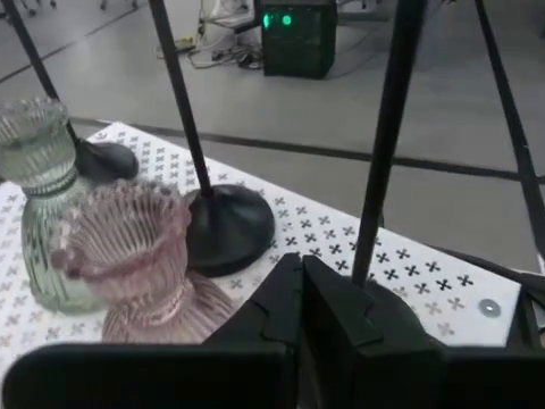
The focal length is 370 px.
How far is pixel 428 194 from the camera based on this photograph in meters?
1.699

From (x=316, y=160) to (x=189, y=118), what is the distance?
70.59 inches

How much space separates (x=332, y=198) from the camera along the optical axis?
5.621 feet

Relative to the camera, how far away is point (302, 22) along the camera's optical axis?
242.7cm

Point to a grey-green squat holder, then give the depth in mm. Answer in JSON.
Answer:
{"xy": [45, 194], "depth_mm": 162}

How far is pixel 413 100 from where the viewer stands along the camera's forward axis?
7.668 ft

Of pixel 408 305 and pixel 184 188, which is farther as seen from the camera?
pixel 184 188

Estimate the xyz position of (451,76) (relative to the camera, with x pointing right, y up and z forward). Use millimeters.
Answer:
(1229, 879, 2557)

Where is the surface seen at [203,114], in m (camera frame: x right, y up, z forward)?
(-0.442, 0.581, 2.378)

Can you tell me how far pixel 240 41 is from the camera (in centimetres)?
314.8

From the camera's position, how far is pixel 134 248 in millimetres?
108

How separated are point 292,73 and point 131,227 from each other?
2742mm

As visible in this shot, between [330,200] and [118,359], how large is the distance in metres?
1.689

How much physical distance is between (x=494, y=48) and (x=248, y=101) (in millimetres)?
1992

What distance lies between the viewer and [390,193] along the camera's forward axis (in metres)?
1.712

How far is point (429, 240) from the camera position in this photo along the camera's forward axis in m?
1.498

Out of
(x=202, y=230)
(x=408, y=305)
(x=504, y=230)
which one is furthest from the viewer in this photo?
(x=504, y=230)

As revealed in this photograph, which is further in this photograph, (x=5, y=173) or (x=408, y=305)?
(x=408, y=305)
